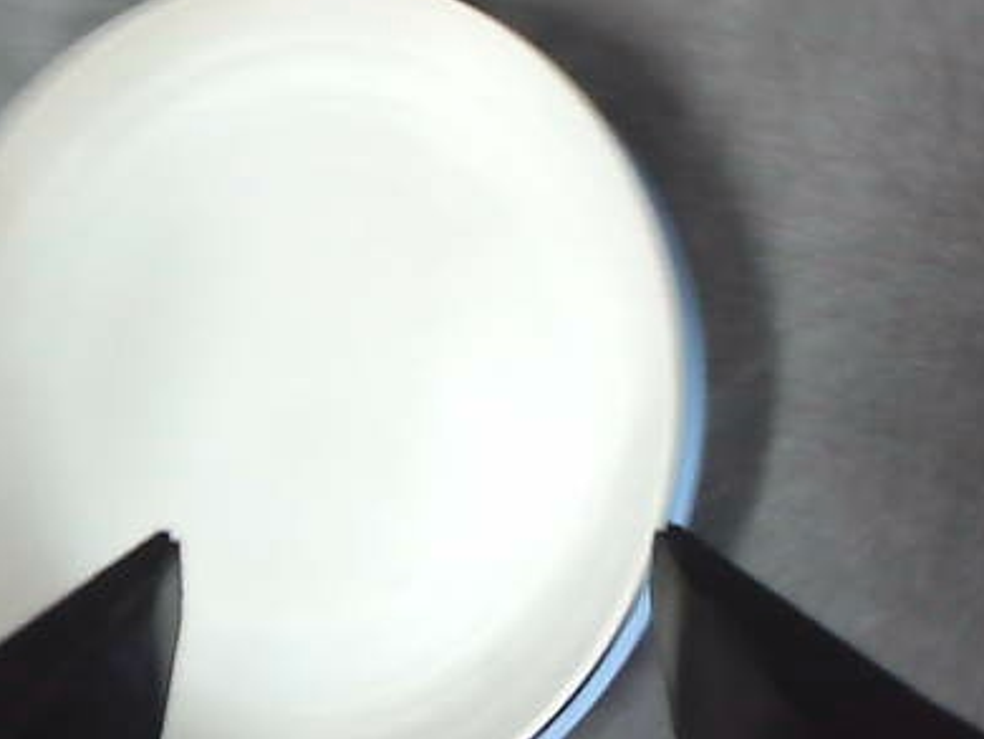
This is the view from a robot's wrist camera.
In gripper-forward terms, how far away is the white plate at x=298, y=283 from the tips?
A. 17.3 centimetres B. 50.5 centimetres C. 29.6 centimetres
A
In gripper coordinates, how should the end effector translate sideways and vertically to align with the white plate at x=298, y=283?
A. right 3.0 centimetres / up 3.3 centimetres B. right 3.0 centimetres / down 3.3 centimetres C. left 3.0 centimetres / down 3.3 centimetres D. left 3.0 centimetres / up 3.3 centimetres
C
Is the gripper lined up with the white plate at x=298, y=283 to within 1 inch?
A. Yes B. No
B
